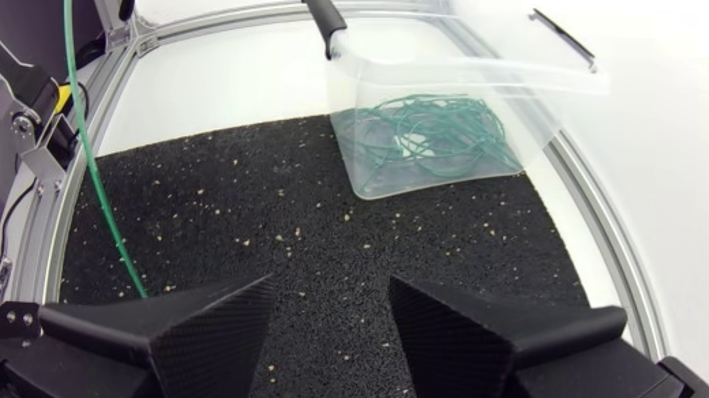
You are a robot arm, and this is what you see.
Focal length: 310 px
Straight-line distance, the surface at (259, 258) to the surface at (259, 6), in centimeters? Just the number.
56.4

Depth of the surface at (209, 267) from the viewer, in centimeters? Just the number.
26.2

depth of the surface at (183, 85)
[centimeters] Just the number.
43.3

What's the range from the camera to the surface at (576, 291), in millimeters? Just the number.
275

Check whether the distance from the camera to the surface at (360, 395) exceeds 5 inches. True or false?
true

